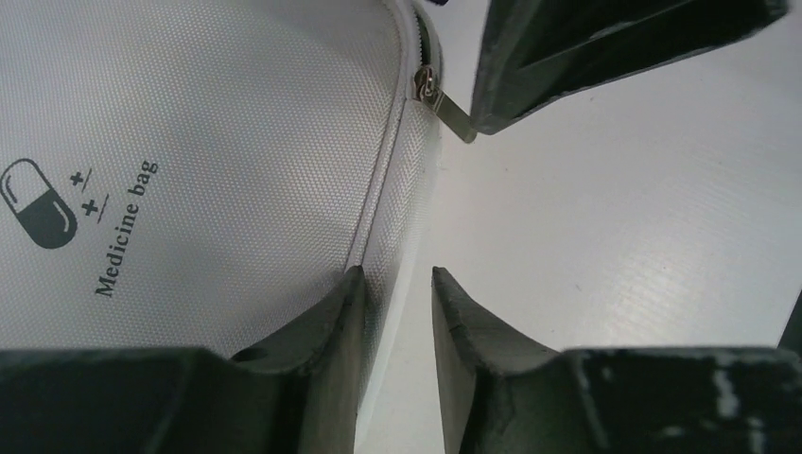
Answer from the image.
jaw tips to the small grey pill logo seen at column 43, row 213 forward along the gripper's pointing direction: 2 cm
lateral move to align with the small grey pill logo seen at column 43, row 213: Left: 13 cm
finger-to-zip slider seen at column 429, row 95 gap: 7 cm
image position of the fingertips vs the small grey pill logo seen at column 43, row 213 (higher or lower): Lower
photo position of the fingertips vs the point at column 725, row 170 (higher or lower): Lower
